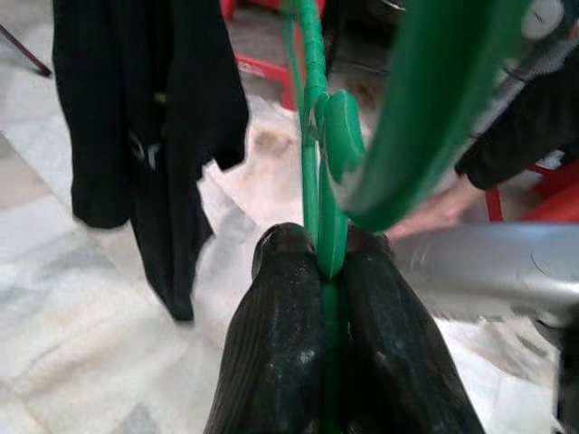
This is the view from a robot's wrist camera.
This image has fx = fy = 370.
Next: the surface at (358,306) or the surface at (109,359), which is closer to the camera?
The surface at (358,306).
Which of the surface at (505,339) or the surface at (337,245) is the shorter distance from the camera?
The surface at (337,245).
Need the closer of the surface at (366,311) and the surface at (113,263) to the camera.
The surface at (366,311).
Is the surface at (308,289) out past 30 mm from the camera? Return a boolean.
True
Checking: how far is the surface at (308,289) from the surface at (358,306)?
Approx. 9 mm.
